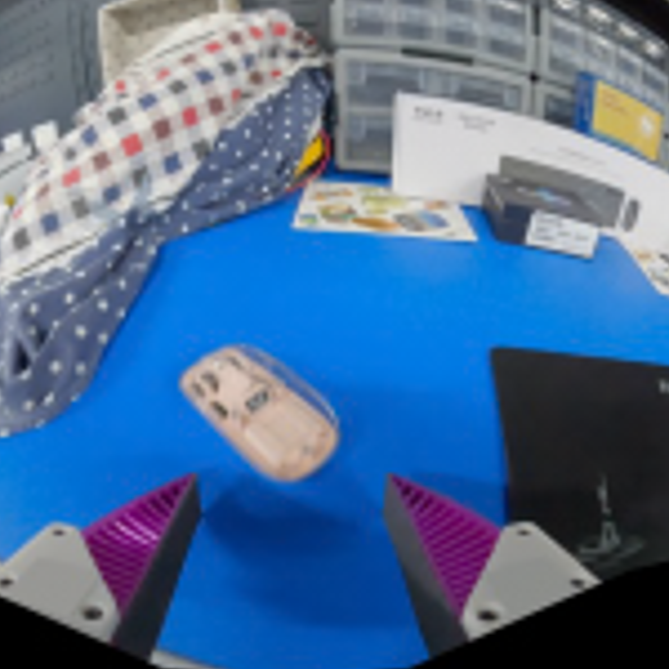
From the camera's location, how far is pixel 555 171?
0.437 meters

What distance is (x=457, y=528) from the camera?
109 millimetres

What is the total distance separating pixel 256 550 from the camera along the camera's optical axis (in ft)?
0.573

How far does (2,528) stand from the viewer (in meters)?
0.149

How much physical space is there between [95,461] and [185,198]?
299mm

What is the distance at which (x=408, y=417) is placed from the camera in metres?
0.245

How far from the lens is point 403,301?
13.20 inches

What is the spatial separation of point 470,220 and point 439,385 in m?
0.287

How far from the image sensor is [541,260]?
406 millimetres

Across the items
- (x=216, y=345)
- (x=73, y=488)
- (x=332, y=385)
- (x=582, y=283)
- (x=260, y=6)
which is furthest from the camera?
(x=260, y=6)

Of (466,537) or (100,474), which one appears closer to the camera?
(466,537)

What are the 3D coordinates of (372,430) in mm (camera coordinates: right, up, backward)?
(24, -59, -236)

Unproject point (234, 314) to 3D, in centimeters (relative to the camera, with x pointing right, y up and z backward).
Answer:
(-8.2, 1.7, -31.4)

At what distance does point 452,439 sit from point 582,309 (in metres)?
0.228

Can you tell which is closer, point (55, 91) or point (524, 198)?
point (524, 198)

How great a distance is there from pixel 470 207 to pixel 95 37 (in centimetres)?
81.9

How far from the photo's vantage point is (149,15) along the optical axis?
48.0 centimetres

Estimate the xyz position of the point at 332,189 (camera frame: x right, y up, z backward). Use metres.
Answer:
(0.000, 0.198, -0.511)

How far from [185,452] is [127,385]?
77 mm

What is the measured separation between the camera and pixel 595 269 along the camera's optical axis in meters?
0.403

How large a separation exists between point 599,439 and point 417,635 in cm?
18.4

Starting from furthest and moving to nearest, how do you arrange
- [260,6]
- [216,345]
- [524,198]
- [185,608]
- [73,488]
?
[260,6]
[524,198]
[216,345]
[73,488]
[185,608]

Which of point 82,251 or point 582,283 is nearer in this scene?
point 82,251
